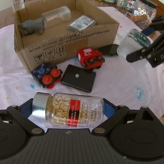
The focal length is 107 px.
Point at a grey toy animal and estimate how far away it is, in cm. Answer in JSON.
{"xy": [33, 26], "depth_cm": 26.8}
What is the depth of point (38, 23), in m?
0.26
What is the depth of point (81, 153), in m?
0.04
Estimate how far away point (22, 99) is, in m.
0.20
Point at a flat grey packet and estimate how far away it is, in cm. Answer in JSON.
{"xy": [81, 22], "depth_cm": 29.9}
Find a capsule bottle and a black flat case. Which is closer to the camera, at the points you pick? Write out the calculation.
Capsule bottle: pixel (68, 110), depth: about 11.9 cm
Black flat case: pixel (79, 78), depth: about 22.4 cm
Depths: 11.9 < 22.4
Closer to the camera: capsule bottle
